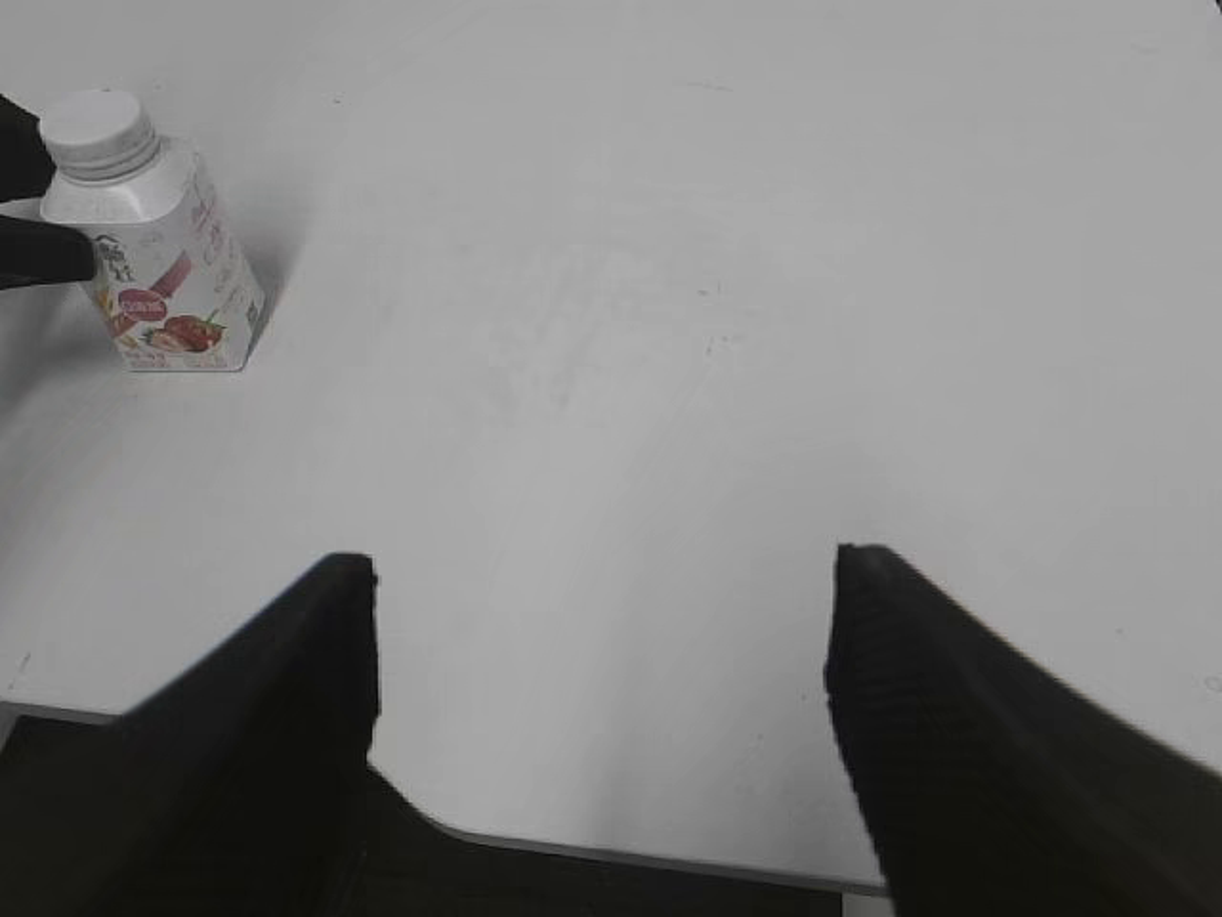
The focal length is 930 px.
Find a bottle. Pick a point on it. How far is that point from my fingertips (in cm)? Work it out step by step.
Where the fingertips would meet: pixel (606, 620), depth ≈ 12.1 cm
Bottle: pixel (163, 258), depth ≈ 39.0 cm
Ahead = object depth - fingertip depth = 39.0 - 12.1 = 26.9 cm
Right of the fingertips ≈ -18.5 cm
Down from the fingertips ≈ -9.4 cm
Distance = √(ahead² + right² + down²) = √(26.9² + (-18.5)² + (-9.4)²) = 34.0 cm
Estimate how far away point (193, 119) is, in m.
0.560
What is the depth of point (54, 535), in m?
0.393
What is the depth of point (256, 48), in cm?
60.2
